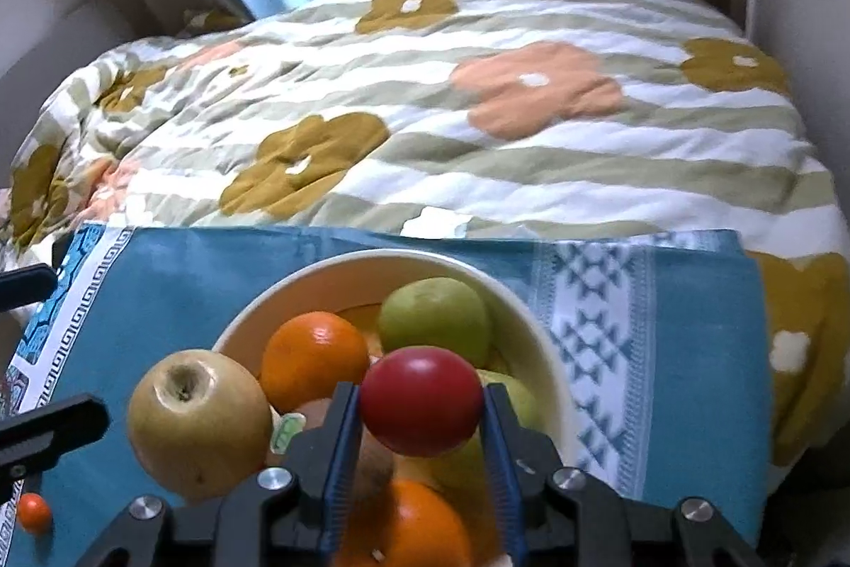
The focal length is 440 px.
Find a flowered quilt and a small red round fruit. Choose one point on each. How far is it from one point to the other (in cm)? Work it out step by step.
Flowered quilt: at (551, 108), depth ≈ 59.9 cm
Small red round fruit: at (421, 396), depth ≈ 10.6 cm
Gap in the image plane ≈ 36.0 cm
Depth gap = 59.9 − 10.6 = 49.3 cm
Total distance = √(gap in the image plane² + depth gap²) = √(36.0² + 49.3²) = 61.0 cm
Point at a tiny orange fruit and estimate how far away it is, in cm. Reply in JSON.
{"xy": [406, 563], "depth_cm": 13.4}
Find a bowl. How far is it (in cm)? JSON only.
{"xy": [363, 278], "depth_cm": 24.4}
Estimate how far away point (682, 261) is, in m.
0.221
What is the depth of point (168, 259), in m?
0.341
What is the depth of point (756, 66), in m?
0.528
